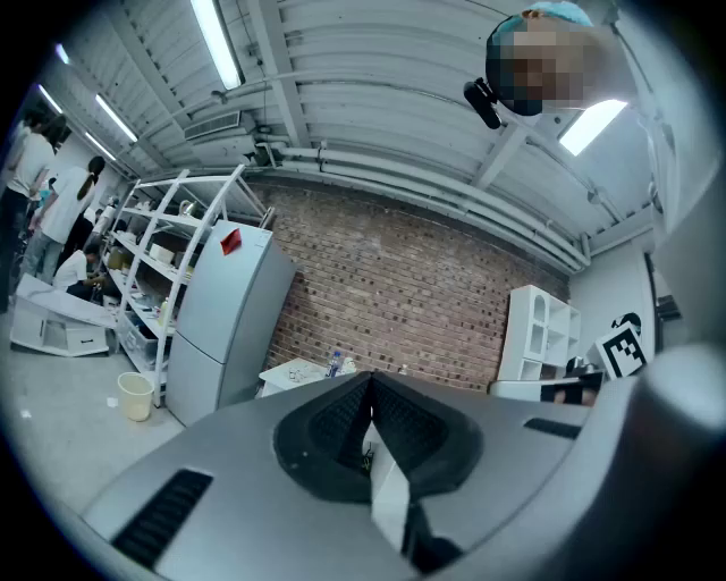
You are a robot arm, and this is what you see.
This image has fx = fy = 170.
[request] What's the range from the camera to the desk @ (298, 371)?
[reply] ~0.87 metres.
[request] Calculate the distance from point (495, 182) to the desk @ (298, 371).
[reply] ~2.36 metres.
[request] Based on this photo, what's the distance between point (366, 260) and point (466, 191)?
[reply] ~1.09 metres.
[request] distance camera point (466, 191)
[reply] ~1.25 metres.
